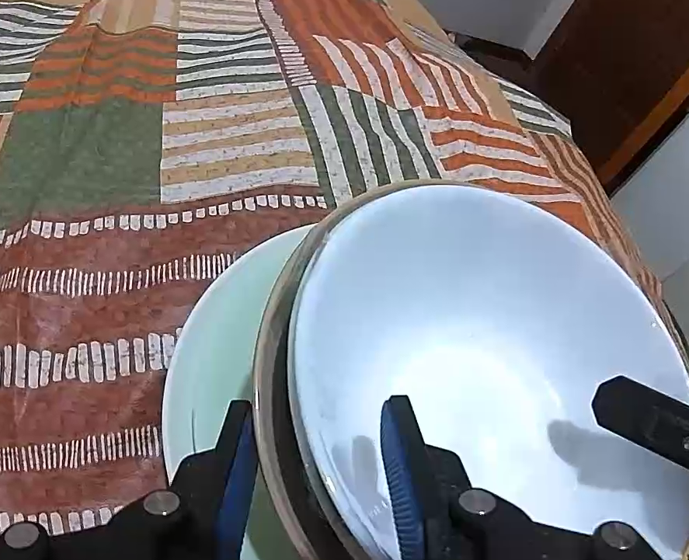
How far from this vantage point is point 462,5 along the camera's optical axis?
180.4cm

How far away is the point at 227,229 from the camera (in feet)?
0.75

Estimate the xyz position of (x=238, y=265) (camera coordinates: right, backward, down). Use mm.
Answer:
(-43, -190, -6)

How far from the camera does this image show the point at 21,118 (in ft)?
0.80

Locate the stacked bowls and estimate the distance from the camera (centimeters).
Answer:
(478, 334), 17.6 centimeters

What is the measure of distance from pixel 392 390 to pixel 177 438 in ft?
0.24

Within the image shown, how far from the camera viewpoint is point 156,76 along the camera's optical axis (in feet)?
0.98

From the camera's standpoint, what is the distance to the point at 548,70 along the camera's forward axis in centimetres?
203.6

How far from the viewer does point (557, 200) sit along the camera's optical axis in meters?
0.34

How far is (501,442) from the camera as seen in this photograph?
0.532ft

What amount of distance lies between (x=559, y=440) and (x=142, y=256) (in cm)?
19.7

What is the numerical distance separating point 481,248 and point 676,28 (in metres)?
2.05

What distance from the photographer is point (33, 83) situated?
0.26 metres

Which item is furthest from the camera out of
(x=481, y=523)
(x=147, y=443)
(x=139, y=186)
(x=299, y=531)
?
(x=139, y=186)

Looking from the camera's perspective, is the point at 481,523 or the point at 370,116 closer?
the point at 481,523

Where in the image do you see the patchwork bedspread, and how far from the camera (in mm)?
(28, 271), 188 mm

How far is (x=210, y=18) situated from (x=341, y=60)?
138 millimetres

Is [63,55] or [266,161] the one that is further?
[63,55]

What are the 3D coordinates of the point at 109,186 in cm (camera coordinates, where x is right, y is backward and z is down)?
(-12.4, -22.9, -5.1)
